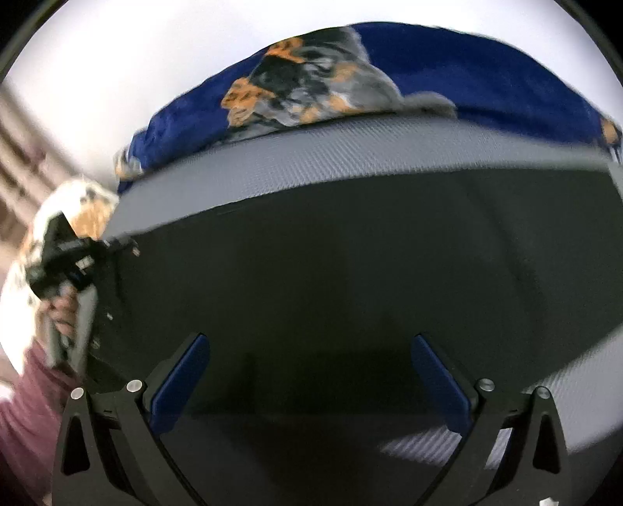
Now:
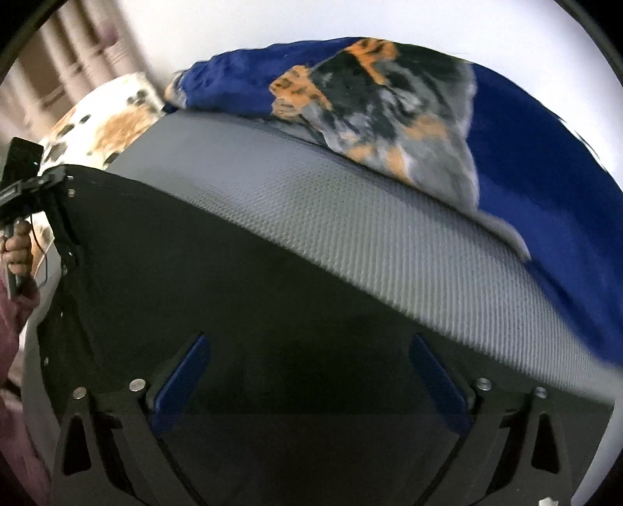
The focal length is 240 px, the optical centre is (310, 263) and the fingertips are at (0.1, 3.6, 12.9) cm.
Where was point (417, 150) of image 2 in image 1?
[346, 87]
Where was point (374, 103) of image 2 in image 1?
[303, 76]
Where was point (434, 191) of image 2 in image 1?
[371, 105]
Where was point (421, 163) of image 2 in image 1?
[352, 92]
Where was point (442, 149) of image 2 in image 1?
[359, 76]
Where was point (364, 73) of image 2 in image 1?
[287, 61]
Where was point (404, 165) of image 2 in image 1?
[343, 100]
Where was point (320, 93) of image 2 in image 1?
[262, 89]
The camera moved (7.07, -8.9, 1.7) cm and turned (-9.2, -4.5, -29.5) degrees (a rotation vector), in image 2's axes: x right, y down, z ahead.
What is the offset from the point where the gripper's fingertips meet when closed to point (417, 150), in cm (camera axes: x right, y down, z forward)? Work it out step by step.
In image 1: (346, 87)
Lens distortion: too large to triangulate
Estimated depth: about 15.2 cm
Right of the camera: about 8.0 cm
Down from the camera: about -8.4 cm
From the fingertips = (right, down, depth) - fingertips = (8.0, -8.4, 15.2) - (0.1, 3.6, 12.9) = (7.9, -12.0, 2.3) cm
Between the fingers? no
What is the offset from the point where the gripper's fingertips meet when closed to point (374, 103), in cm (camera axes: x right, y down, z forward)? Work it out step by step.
In image 1: (303, 76)
Lens distortion: too large to triangulate
Estimated depth: about 15.6 cm
Right of the camera: about 5.1 cm
Down from the camera: about -12.9 cm
From the fingertips = (right, down, depth) - fingertips = (5.1, -12.9, 15.6) - (0.1, 3.6, 12.9) = (5.0, -16.5, 2.7) cm
Between the fingers? no
